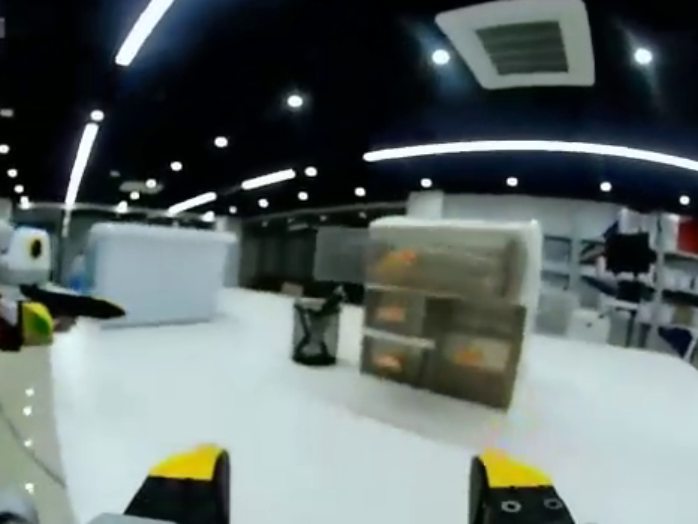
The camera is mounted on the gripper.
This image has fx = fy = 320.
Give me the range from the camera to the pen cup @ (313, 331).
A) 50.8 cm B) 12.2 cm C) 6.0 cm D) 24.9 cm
A
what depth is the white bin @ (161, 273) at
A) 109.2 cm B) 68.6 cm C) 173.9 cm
B
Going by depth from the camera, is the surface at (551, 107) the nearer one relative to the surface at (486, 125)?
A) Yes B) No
A
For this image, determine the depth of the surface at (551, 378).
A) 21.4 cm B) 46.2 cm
B
